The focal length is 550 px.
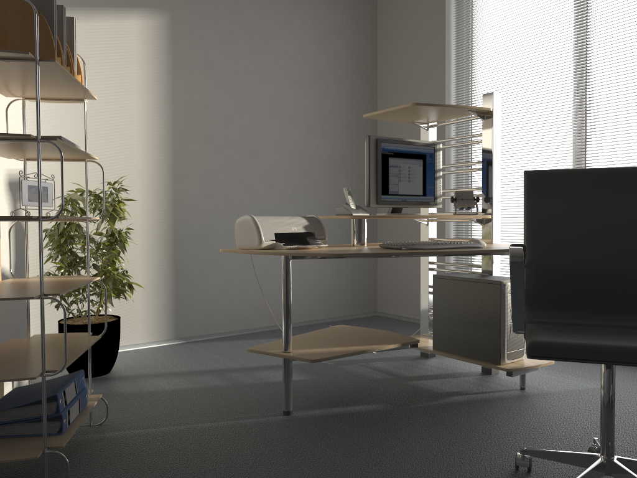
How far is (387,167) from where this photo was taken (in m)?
2.93

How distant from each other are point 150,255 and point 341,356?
1941 millimetres

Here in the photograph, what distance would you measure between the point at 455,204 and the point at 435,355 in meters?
1.03

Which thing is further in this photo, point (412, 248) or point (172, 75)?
point (172, 75)

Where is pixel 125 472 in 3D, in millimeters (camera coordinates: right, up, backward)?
(-663, -802, -1895)

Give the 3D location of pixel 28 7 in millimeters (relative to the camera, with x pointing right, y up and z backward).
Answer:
(-988, 787, -1879)

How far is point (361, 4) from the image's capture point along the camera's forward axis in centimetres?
489

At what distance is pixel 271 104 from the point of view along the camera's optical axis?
14.3ft

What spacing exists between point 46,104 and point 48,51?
1706 millimetres

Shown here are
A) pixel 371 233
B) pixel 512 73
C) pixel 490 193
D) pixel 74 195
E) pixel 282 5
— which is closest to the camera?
pixel 74 195

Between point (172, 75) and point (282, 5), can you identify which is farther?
point (282, 5)

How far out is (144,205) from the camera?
3789 mm

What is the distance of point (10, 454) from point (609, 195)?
2161mm

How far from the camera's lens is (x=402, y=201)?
2988 millimetres

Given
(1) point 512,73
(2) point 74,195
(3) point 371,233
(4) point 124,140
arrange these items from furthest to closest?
(3) point 371,233, (1) point 512,73, (4) point 124,140, (2) point 74,195

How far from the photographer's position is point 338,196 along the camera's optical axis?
4784 millimetres

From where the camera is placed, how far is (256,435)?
2215 millimetres

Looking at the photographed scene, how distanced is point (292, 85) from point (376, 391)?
8.78 ft

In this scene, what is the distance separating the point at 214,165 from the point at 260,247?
1.79 meters

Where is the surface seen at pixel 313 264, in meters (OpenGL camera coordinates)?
(-0.04, -0.22, -4.65)

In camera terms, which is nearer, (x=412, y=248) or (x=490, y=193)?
(x=412, y=248)

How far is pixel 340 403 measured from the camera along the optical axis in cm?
261

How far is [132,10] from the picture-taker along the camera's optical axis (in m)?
3.71
